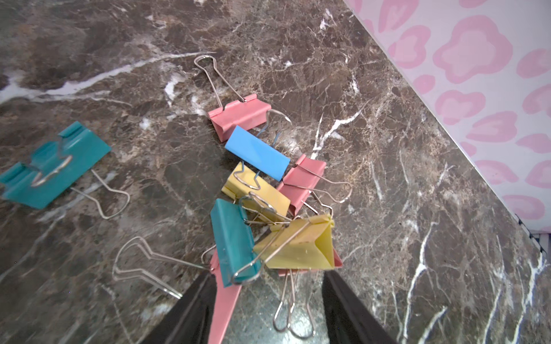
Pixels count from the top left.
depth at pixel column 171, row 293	13.1 cm
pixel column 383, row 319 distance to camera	18.0 cm
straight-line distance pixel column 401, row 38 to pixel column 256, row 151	38.0 cm
